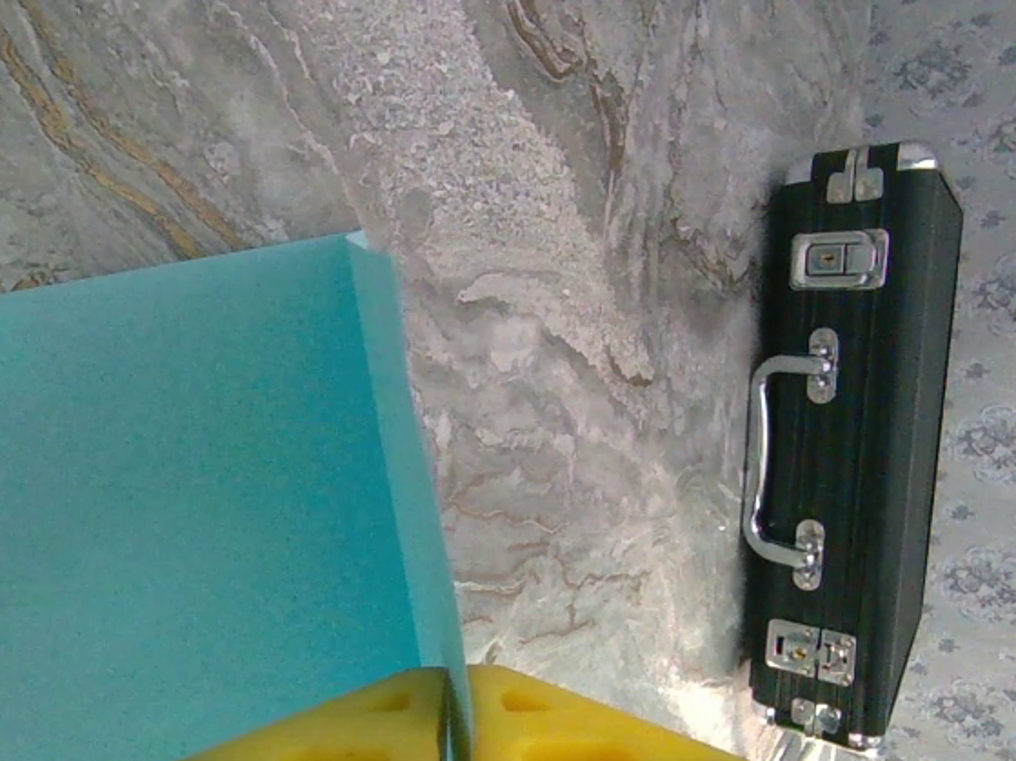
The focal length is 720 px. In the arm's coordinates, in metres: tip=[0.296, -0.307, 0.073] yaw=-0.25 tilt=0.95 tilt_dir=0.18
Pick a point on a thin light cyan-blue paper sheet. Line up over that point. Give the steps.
Thin light cyan-blue paper sheet: pixel (146, 507)
Spot straight below the gripper: (252, 629)
Offset right in the image ≈ -0.015 m
Offset up in the image ≈ 0.023 m
Image right, in the arm's axes = (cos(yaw), sin(yaw)) = (cos(-0.25), sin(-0.25)) = (0.969, -0.247)
Image up, in the arm's axes = (-sin(yaw), cos(yaw)) = (0.247, 0.969)
Move = offset right * image right + offset up * image up = -0.015 * (0.969, -0.247) + 0.023 * (0.247, 0.969) = (-0.009, 0.026) m
New position = tip + move = (0.296, -0.307) + (-0.009, 0.026) = (0.287, -0.281) m
Distance to move = sqrt((-0.009)^2 + 0.026^2) = 0.028 m
Lined up before moving (within 0.02 m)? 0.028 >= 0.02, so no
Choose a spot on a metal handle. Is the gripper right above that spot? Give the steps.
Metal handle: pixel (820, 364)
Spot straight below the gripper: (252, 629)
Offset right in the image ≈ 0.304 m
Offset up in the image ≈ 0.045 m
Image right, in the arm's axes = (cos(yaw), sin(yaw)) = (cos(-0.25), sin(-0.25)) = (0.969, -0.247)
Image up, in the arm's axes = (-sin(yaw), cos(yaw)) = (0.247, 0.969)
Move = offset right * image right + offset up * image up = 0.304 * (0.969, -0.247) + 0.045 * (0.247, 0.969) = (0.306, -0.031) m
New position = tip + move = (0.296, -0.307) + (0.306, -0.031) = (0.602, -0.338) m
Distance to move = sqrt(0.306^2 + (-0.031)^2) = 0.308 m
Lined up (within 0.02 m)? 0.308 >= 0.02, so no
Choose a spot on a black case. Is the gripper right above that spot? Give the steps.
Black case: pixel (847, 398)
Spot straight below the gripper: (252, 629)
Offset right in the image ≈ 0.311 m
Offset up in the image ≈ 0.028 m
Image right, in the arm's axes = (cos(yaw), sin(yaw)) = (cos(-0.25), sin(-0.25)) = (0.969, -0.247)
Image up, in the arm's axes = (-sin(yaw), cos(yaw)) = (0.247, 0.969)
Move = offset right * image right + offset up * image up = 0.311 * (0.969, -0.247) + 0.028 * (0.247, 0.969) = (0.308, -0.050) m
New position = tip + move = (0.296, -0.307) + (0.308, -0.050) = (0.604, -0.357) m
Distance to move = sqrt(0.308^2 + (-0.050)^2) = 0.312 m
Lined up (within 0.02 m)? 0.312 >= 0.02, so no
